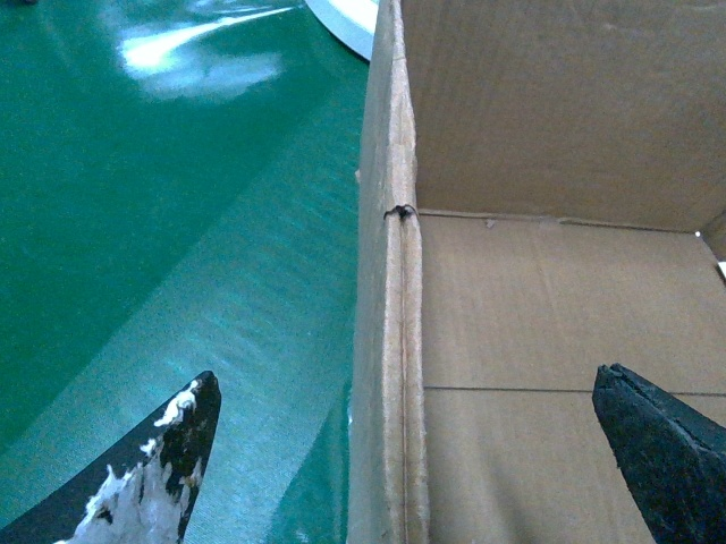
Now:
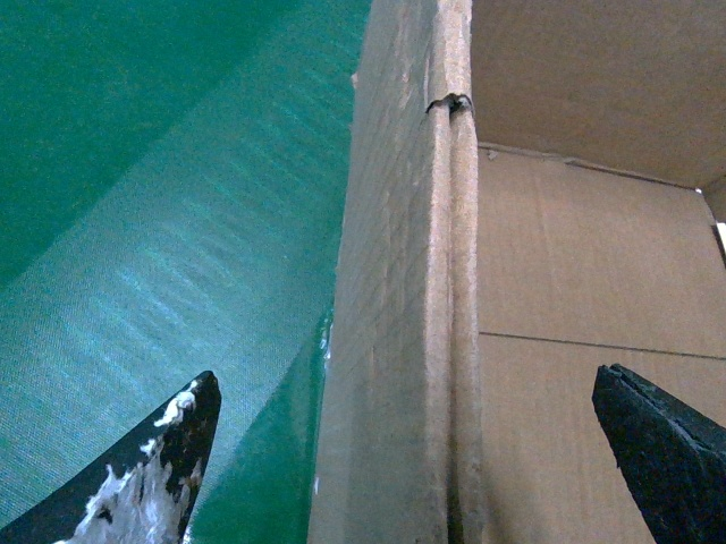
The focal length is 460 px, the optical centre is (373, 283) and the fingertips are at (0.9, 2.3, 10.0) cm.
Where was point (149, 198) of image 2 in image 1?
[189, 292]
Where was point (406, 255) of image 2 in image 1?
[378, 325]
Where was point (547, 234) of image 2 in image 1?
[550, 289]
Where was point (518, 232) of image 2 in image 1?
[522, 291]
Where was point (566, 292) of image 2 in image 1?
[575, 343]
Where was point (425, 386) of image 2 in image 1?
[383, 421]
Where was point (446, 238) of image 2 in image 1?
[398, 312]
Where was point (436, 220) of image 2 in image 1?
[389, 299]
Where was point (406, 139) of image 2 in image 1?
[379, 235]
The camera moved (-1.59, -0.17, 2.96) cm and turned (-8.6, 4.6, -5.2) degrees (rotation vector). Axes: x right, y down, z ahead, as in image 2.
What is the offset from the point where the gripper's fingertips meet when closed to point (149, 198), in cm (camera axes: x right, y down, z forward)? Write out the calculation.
In image 1: (189, 292)
Lens distortion: small
Without the rotation = (189, 292) rotated by (8.6, -4.6, 5.2) degrees = (145, 202)
Disparity in x = 145 − 149 = -4 px, too small to triangulate
Estimated depth ≈ 28.0 cm
Right of the camera ≈ -13.8 cm
Down from the camera ≈ -5.2 cm
From the fingertips = (right, down, depth) − fingertips = (-13.8, -5.2, 28.0) − (0.9, 2.3, 10.0) = (-14.7, -7.5, 18.0) cm
Is that point where the fingertips would close? no
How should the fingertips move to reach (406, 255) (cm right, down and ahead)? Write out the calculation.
In image 1: (378, 325)
Lens distortion: small
Without the rotation = (378, 325) rotated by (8.6, -4.6, 5.2) degrees = (340, 254)
Disparity in x = 340 − 406 = -66 px
Pixels from centre = 340 − 373 = -33 px
Depth = (focal length × move right − pixels from centre × move ahead) ÷ disparity = (460 × (-1.59) − (-33) × 2.96) ÷ (-66) = (-731.4 − (-97.68)) ÷ (-66) = -633.72 ÷ (-66) = 9.6 cm
Right of the camera = (x − centre x) × depth ÷ focal length = (406 − 373) × 9.6 ÷ 460 = 0.7 cm
Down from the camera = (y − centre y) × depth ÷ focal length = (255 − 283) × 9.6 ÷ 460 = -0.6 cm
From the fingertips = (right, down, depth) − fingertips = (0.7, -0.6, 9.6) − (0.9, 2.3, 10.0) = (-0.2, -2.9, -0.4) cm
Is that point where the fingertips would close? no
